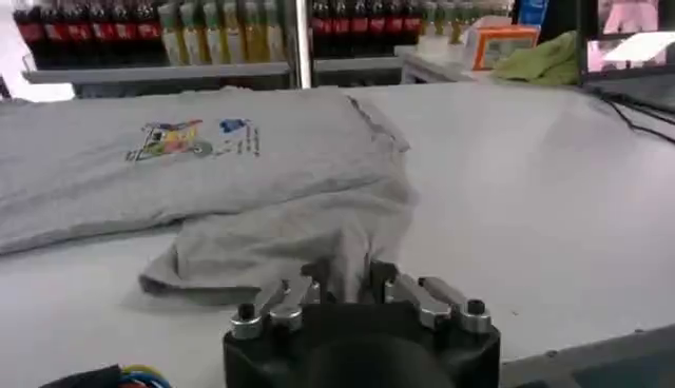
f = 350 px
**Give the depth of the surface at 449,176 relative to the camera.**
40.4 centimetres

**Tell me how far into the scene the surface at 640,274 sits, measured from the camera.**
27.6 centimetres

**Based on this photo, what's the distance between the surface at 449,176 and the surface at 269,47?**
112.2 centimetres

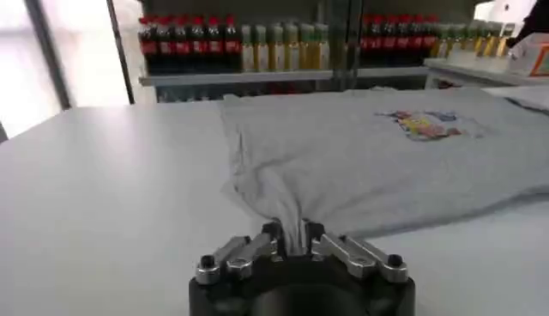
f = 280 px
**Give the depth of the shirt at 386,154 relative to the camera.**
35.6 centimetres

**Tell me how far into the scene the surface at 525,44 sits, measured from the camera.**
88.6 centimetres

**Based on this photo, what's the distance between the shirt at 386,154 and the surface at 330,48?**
114.1 centimetres

